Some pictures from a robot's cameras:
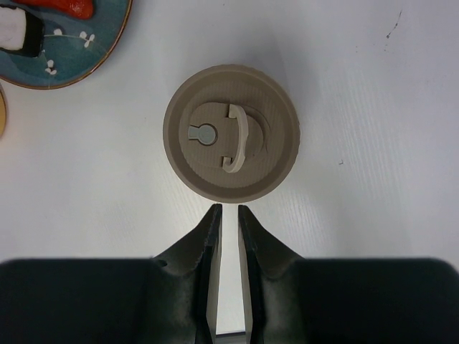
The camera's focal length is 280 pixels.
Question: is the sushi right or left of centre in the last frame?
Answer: Left

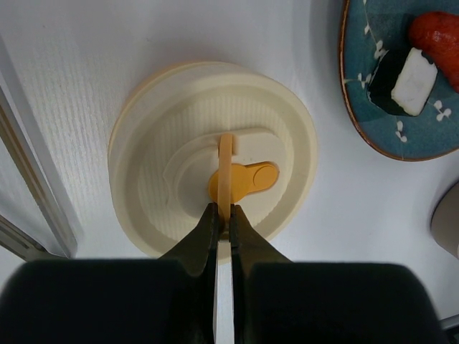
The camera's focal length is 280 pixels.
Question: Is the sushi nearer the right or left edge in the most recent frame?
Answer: Right

